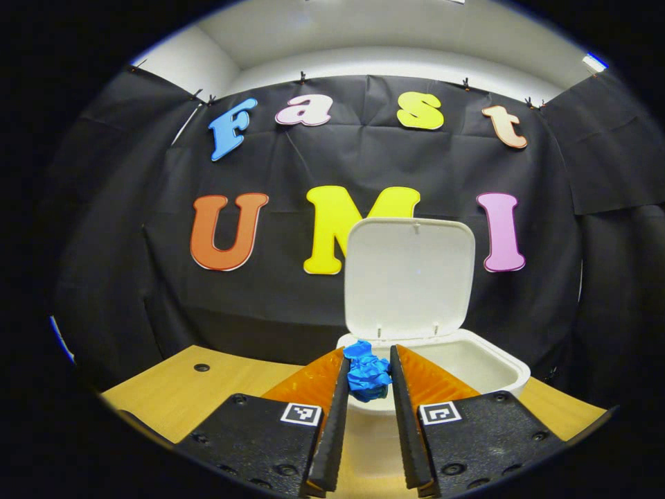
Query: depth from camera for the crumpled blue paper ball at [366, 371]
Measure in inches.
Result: 4.3in or so.
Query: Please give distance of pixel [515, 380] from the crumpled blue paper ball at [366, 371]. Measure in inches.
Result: Straight line: 6.8in.
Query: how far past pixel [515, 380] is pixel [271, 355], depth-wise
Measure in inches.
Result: Approximately 18.1in.
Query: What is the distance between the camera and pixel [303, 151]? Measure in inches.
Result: Approximately 26.3in.
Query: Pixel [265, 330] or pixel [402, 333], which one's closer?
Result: It's pixel [402, 333].
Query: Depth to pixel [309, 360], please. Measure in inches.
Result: Pixel [309, 360] sits about 22.6in away.
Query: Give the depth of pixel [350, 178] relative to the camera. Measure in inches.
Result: Close to 25.5in.
